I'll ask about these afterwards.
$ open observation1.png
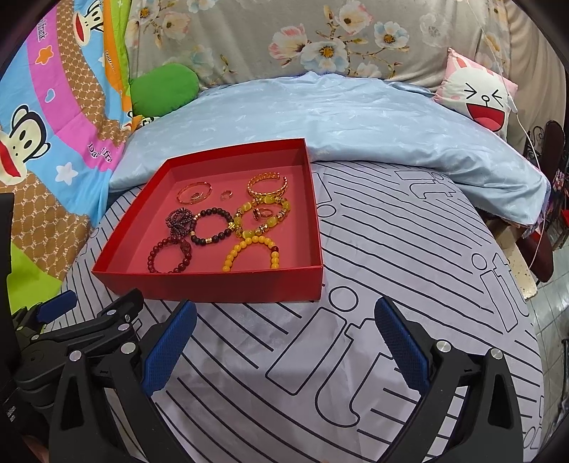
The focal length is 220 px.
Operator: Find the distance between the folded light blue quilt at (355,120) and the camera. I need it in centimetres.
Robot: 40.7
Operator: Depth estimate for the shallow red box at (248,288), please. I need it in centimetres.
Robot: 16.8
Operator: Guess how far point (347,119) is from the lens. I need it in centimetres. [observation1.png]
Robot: 41.3
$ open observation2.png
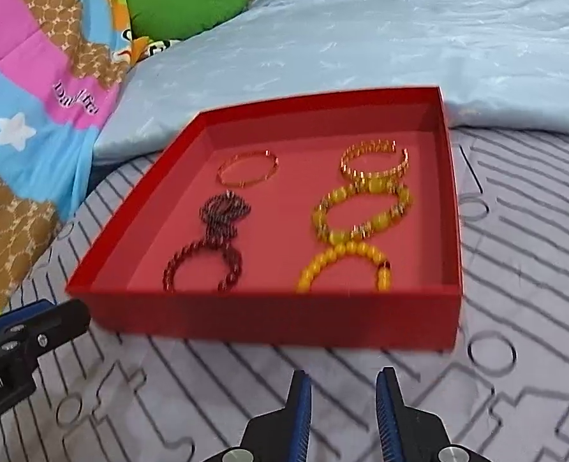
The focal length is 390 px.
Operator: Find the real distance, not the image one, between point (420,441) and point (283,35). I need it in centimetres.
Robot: 68.0
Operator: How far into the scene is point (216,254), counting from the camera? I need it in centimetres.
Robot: 28.8
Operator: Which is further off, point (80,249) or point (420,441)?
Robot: point (80,249)
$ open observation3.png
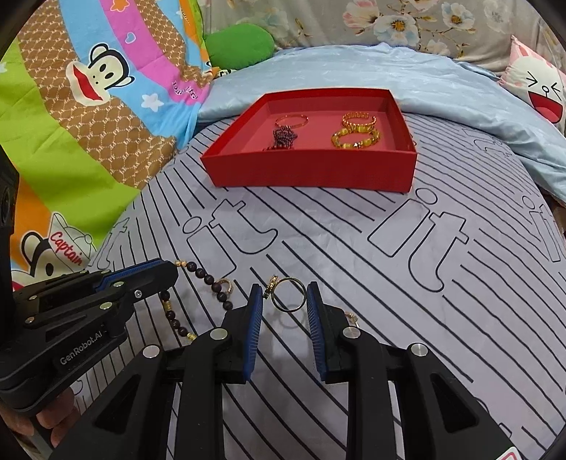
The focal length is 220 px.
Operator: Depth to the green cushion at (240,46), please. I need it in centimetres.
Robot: 75.1
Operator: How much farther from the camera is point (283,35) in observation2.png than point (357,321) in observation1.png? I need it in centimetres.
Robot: 46.6
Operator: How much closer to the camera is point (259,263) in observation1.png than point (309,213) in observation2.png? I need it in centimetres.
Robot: 8.2
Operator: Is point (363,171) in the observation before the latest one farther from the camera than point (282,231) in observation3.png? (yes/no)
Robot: yes
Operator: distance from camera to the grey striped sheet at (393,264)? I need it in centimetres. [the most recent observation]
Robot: 16.6
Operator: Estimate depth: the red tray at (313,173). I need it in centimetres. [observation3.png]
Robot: 22.7
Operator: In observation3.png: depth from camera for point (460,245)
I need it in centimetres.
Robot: 15.8
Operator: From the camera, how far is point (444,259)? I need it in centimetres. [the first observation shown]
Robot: 19.3
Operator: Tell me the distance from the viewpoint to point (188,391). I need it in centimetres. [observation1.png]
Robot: 13.5
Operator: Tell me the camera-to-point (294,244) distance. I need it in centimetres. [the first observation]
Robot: 22.9
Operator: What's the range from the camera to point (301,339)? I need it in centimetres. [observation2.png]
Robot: 20.2
